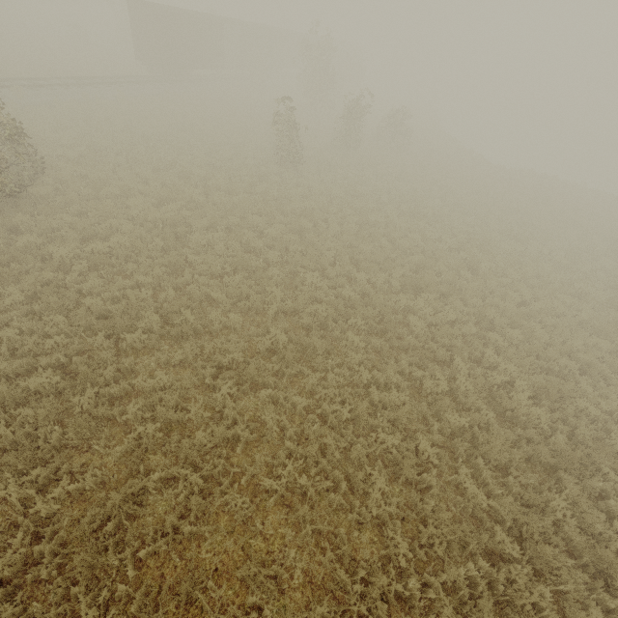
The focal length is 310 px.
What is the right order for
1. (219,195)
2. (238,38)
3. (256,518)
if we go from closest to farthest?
(256,518)
(219,195)
(238,38)

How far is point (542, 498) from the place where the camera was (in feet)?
21.8

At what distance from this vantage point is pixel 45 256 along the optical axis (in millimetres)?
9234

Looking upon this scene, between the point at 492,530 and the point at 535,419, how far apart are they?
341 cm

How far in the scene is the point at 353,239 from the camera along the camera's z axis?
1338cm

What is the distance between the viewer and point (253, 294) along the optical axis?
9.39 m

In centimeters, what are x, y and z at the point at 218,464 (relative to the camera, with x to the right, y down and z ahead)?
(-177, 306, 607)

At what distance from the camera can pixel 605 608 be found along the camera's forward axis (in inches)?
222

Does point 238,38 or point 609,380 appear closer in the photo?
point 609,380

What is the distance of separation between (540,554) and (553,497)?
68.6 inches

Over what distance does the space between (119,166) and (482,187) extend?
2329 centimetres

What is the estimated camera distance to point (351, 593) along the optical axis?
192 inches

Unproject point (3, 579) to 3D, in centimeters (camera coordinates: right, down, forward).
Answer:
(-449, 398, 454)

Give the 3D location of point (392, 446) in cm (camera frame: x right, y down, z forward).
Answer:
(191, 315, 707)

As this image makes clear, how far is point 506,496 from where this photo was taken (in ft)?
20.8

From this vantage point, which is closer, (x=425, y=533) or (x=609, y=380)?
(x=425, y=533)

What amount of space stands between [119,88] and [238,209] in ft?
63.4

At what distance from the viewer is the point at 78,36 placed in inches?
1366

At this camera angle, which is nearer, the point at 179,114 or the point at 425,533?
the point at 425,533

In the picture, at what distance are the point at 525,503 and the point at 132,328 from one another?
991cm

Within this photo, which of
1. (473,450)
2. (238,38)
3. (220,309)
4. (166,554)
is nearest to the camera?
(166,554)
